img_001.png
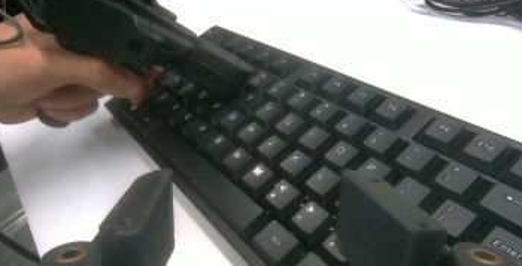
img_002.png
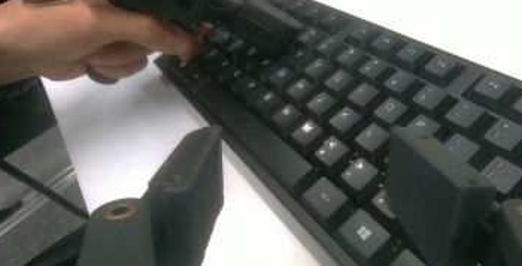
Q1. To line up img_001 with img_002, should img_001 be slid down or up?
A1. up

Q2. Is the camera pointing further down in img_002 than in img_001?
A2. yes

